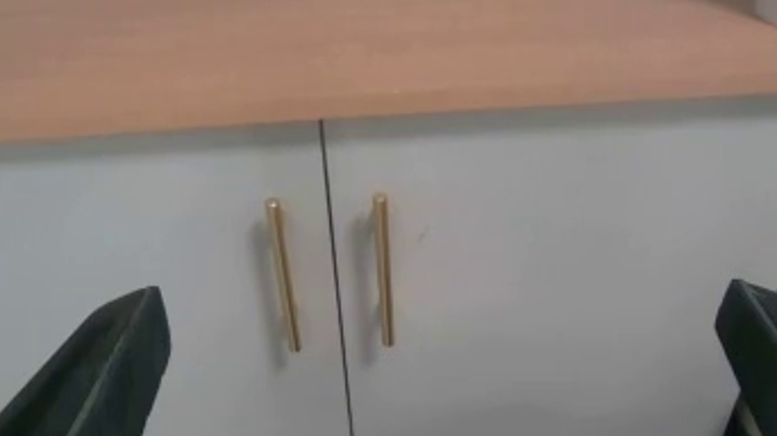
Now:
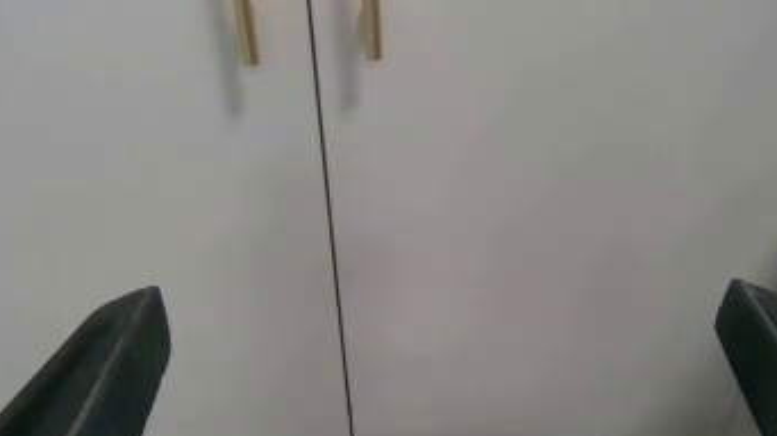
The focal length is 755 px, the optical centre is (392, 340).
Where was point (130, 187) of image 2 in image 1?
[194, 415]
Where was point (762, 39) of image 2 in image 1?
[689, 312]
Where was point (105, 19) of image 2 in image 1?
[182, 316]
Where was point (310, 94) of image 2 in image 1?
[337, 355]
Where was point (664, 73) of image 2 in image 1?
[614, 334]
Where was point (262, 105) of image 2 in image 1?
[300, 363]
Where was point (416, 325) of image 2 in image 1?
out of view
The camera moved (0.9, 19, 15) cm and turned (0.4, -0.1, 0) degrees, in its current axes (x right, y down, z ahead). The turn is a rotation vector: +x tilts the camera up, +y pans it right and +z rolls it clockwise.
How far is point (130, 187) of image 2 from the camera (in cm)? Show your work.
Match in image 1: (194, 415)
Lens distortion: small
Without the rotation = (194, 415) rotated by (-0.4, 0.1, 0) degrees = (195, 420)
Disparity in y = 420 - 187 = 233 px
Pixels from centre = 420 - 340 = 80 px
Depth = (focal length * move down - pixels from centre * move ahead) / disparity = (755 * 19 - 80 * 15) / 233 = (14345 - 1200) / 233 = 13145 / 233 = 56.4 cm
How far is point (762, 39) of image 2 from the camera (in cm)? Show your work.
Match in image 1: (689, 312)
Lens distortion: small
Without the rotation = (689, 312) rotated by (-0.4, 0.1, 0) degrees = (690, 317)
Disparity in y = 317 - 39 = 278 px
Pixels from centre = 317 - 340 = -23 px
Depth = (focal length * move down - pixels from centre * move ahead) / disparity = (755 * 19 - (-23) * 15) / 278 = (14345 - (-345)) / 278 = 14690 / 278 = 52.8 cm
